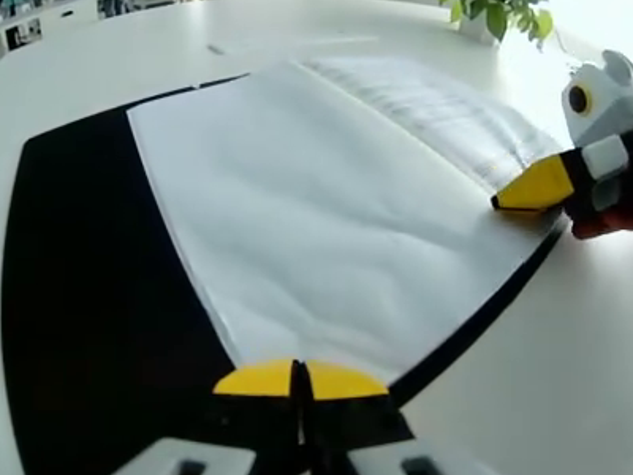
Of the point at [380, 361] and the point at [380, 148], which lies nearer to the camera? Answer: the point at [380, 361]
What's the distance between the point at [380, 361] and the point at [462, 399]? Answer: 0.042 metres
Report the depth value at the point at [415, 410]. Answer: 0.118 metres
How far is the point at [462, 399] from where the picture was taken? Answer: 0.122 metres
